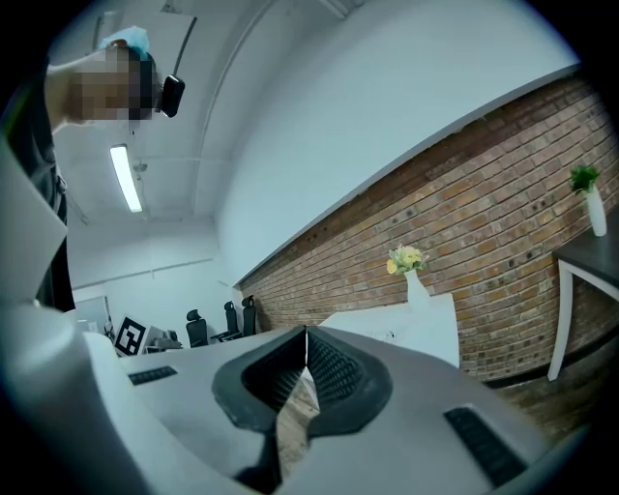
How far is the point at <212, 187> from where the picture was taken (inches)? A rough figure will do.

84 inches.

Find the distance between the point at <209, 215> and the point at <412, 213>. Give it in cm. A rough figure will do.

350 centimetres.

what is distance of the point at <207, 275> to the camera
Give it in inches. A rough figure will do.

95 inches.

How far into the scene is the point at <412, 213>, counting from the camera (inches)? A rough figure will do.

25 inches.

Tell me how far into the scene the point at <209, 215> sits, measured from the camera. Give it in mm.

2787 millimetres.

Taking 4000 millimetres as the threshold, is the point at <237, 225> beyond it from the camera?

No.

